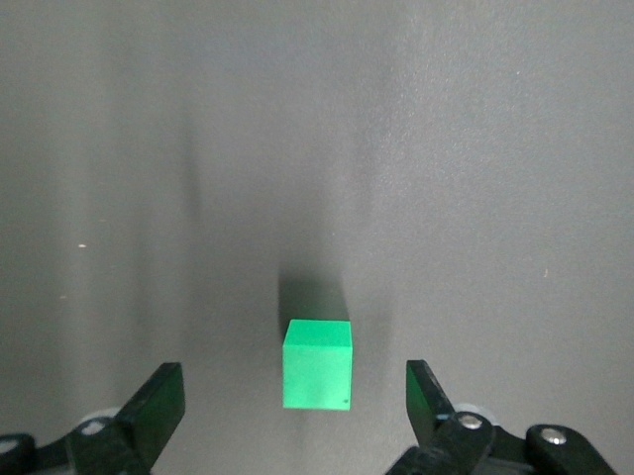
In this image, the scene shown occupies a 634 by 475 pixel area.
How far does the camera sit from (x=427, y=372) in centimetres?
13.6

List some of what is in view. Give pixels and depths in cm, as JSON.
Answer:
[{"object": "green cube", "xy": [317, 365], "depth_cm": 19.5}]

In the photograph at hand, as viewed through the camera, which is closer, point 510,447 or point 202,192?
point 510,447

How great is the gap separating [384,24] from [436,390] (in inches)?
6.94

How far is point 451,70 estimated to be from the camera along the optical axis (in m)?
0.199

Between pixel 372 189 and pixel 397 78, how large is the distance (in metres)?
0.059

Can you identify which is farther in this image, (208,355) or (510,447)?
(208,355)

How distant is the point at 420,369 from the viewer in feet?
0.455

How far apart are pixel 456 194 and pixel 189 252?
0.153 metres

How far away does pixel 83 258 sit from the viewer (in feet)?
0.726

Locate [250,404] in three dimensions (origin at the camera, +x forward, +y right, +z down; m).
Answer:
(0.234, -0.043, 0.100)

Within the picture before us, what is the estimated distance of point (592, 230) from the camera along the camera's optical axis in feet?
0.693

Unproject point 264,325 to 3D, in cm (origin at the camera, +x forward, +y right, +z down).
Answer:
(22.6, -3.3, 4.9)

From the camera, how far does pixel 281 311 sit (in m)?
0.224

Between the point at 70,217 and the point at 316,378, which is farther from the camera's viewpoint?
the point at 70,217

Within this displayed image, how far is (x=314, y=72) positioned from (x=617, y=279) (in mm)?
205

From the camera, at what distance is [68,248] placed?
22.0cm

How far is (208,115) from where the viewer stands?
207mm
